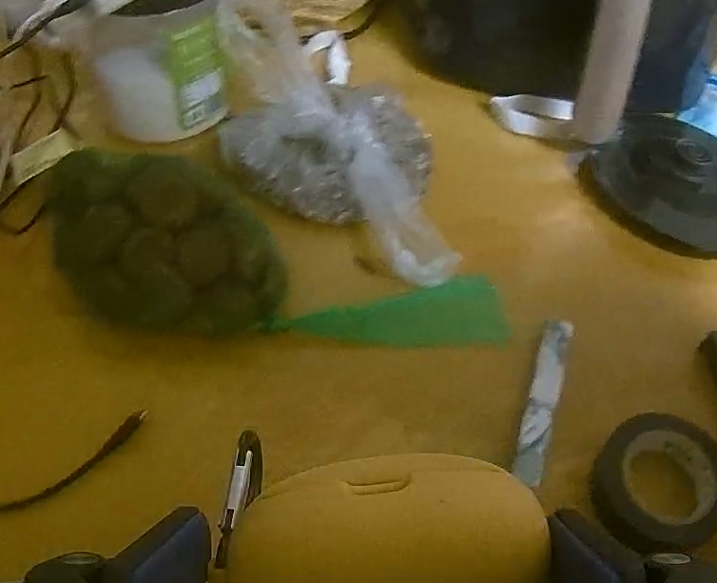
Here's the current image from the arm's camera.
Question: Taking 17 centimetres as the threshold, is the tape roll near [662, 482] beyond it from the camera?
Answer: yes

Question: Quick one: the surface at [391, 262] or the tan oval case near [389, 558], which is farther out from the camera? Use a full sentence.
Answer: In this photo, of the tan oval case near [389, 558] and the surface at [391, 262], the more distant one is the surface at [391, 262].

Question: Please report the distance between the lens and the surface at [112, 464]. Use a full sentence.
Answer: From the viewpoint of this photo, the surface at [112, 464] is 26.8 centimetres away.

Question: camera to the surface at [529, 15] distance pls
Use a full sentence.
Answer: Along the camera's viewing axis, the surface at [529, 15] is 41.6 centimetres out.

